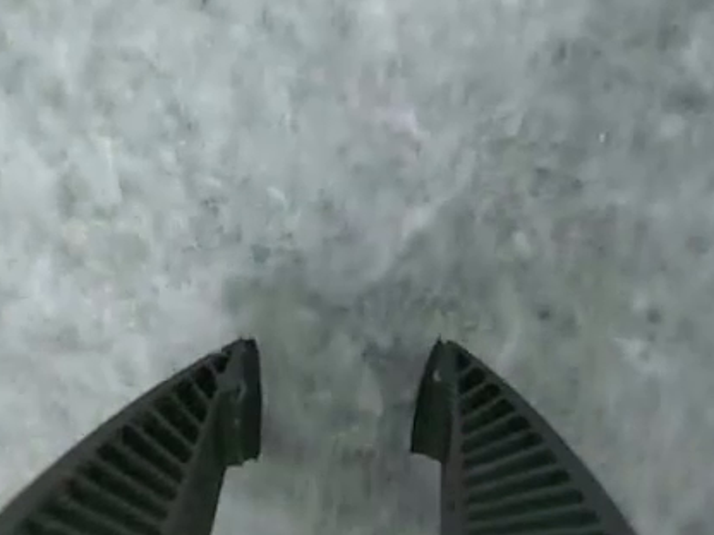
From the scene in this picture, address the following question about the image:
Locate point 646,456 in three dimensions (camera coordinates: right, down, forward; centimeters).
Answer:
(4.8, 3.2, 13.4)

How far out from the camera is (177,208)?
130 millimetres

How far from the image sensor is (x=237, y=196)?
13.1 cm

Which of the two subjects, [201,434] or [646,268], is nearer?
[201,434]

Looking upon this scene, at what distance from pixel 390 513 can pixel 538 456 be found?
3.9cm

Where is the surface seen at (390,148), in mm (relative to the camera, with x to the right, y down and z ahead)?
(6, -20, 131)

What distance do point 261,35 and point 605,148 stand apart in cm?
6.1

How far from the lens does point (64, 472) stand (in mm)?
94

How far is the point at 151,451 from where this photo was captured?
102 mm

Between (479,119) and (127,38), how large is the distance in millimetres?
61

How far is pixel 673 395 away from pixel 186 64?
99mm

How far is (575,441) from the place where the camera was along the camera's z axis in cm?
13.3

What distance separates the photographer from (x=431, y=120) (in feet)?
0.430

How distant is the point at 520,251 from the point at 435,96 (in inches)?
1.18

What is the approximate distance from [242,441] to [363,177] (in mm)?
48

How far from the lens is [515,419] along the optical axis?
0.109 metres

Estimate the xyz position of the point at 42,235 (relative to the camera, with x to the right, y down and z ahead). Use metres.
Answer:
(-0.054, -0.005, 0.129)

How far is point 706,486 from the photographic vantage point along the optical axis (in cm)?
13.4

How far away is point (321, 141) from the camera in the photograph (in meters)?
0.131
